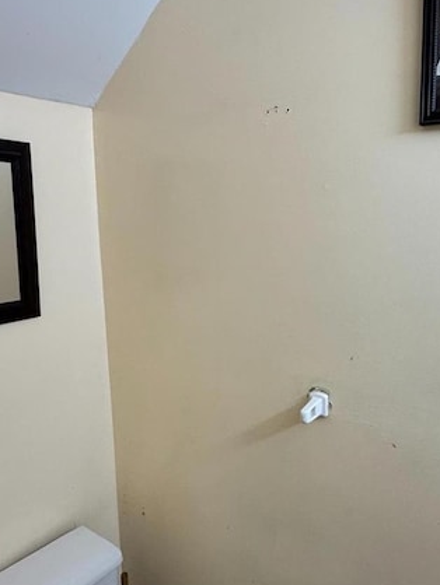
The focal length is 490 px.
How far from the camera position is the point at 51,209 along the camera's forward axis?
54.0 inches

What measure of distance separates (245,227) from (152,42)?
53 cm

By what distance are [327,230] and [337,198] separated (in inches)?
2.7

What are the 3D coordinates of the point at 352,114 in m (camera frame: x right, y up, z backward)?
(0.27, 0.35, -0.97)

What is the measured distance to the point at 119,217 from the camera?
143 centimetres

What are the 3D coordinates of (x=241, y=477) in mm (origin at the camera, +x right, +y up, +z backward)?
(60, -492, -1280)

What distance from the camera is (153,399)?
4.78 feet

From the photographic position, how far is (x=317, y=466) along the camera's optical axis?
1133mm

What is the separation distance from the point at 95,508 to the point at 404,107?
144 centimetres

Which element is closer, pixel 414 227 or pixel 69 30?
pixel 414 227

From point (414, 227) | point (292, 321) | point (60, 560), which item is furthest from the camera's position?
point (60, 560)

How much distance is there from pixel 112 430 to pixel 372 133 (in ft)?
3.89

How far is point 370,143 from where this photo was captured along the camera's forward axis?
96 cm

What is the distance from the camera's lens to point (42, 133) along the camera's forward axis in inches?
52.7

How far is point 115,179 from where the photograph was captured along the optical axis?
1414 millimetres

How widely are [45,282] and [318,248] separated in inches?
30.3

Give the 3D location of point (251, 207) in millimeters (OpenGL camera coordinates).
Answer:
(76, 194, -1138)

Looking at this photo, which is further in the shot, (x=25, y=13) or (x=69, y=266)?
(x=69, y=266)

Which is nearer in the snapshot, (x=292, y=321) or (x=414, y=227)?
(x=414, y=227)

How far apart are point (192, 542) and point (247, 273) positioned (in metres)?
0.84

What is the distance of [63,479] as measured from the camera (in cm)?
147

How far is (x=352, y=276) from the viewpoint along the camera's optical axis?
3.34 feet

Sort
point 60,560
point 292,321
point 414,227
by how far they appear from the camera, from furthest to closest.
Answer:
1. point 60,560
2. point 292,321
3. point 414,227
